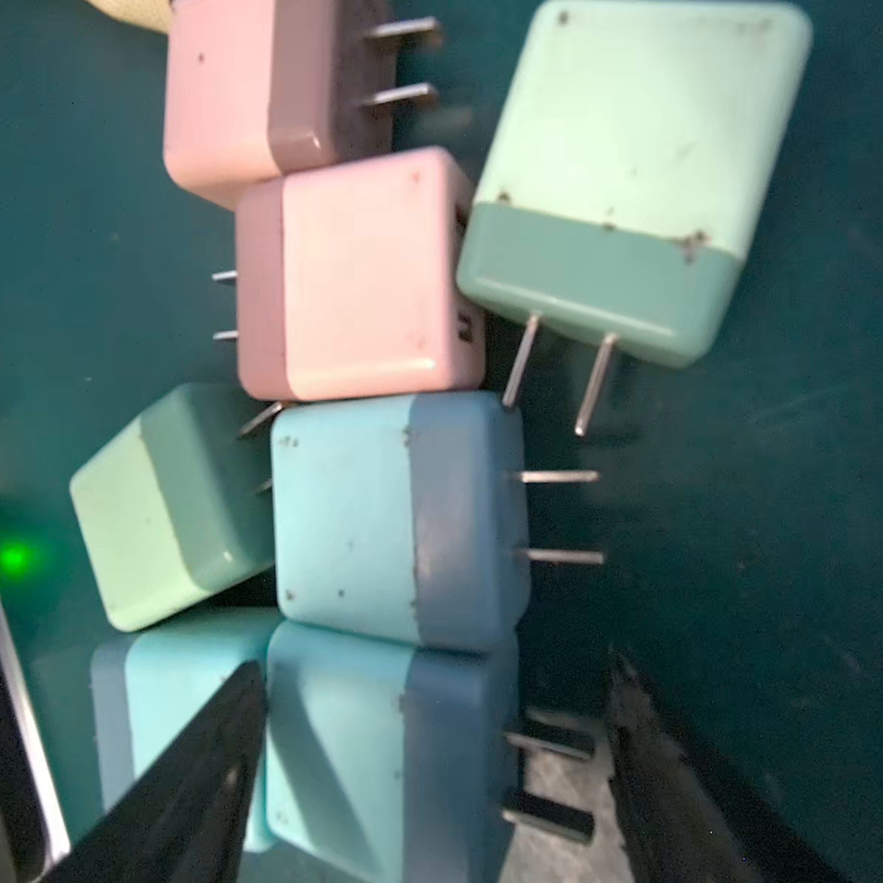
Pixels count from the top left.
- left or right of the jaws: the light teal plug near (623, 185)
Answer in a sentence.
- To bring the tool in line with the light teal plug near (623, 185), nudge it right.
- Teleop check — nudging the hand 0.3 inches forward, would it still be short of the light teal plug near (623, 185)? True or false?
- true
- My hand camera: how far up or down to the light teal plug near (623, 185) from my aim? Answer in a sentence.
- Relative to where the jaws point in the wrist view, the light teal plug near (623, 185) is 3.3 inches up.
